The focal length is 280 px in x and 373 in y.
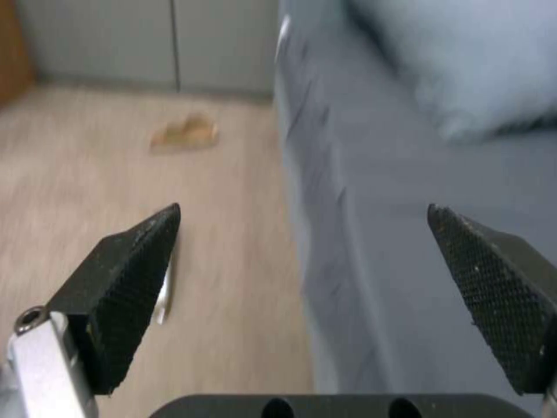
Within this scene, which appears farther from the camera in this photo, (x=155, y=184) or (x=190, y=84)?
(x=190, y=84)

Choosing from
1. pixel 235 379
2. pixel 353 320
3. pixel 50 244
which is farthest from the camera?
pixel 50 244

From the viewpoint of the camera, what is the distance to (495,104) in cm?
42.7

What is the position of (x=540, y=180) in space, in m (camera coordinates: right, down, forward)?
(0.324, -0.027, 0.346)

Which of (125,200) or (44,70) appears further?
(44,70)

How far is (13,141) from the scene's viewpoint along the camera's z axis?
0.92m

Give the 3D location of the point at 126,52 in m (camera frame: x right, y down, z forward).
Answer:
(-0.675, -0.517, 1.224)

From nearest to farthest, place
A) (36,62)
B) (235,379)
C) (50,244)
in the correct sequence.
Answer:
(235,379)
(50,244)
(36,62)

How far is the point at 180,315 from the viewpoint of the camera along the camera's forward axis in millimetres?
572

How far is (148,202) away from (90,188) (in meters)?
0.18

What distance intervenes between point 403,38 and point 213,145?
679 mm

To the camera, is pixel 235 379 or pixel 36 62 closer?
pixel 235 379

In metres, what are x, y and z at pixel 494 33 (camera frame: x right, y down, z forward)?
(0.359, -0.220, 0.465)

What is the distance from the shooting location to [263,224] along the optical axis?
0.78m

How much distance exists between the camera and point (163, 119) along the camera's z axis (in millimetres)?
1135

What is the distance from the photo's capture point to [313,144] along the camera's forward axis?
1.438 feet

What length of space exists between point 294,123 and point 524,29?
0.39 metres

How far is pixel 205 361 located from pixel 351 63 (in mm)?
559

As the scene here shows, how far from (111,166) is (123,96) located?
45.9 centimetres

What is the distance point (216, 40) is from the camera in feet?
4.04

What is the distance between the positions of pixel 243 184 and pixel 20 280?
56.1 centimetres

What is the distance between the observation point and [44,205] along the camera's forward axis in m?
0.74

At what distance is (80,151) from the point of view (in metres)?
0.92
